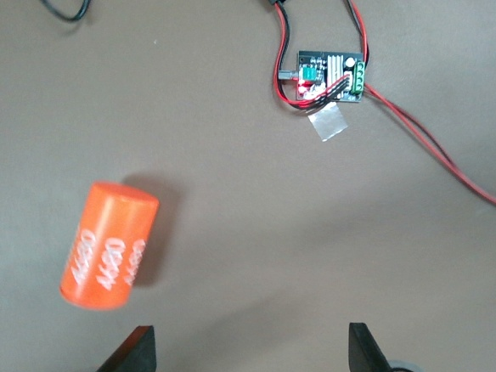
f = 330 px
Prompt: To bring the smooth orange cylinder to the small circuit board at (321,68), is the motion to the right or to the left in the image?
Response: Right.

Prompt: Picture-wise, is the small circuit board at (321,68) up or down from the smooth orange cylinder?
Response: Up.

